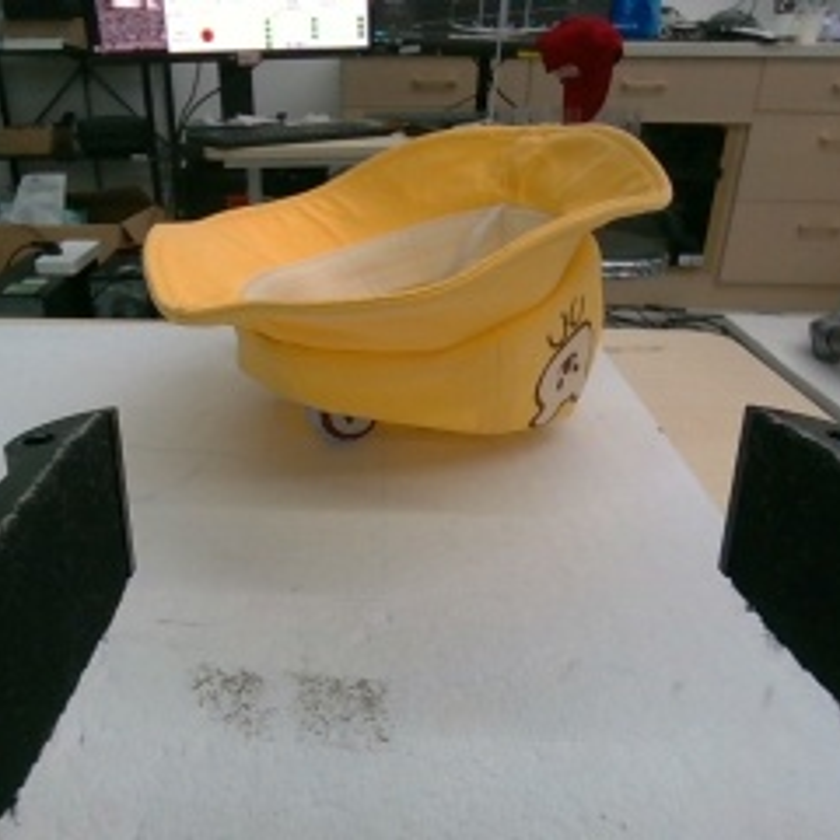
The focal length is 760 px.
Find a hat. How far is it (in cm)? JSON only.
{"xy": [428, 299], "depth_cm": 24.6}
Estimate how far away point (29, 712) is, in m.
0.075
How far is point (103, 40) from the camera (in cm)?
160.8
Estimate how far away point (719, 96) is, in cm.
230.4
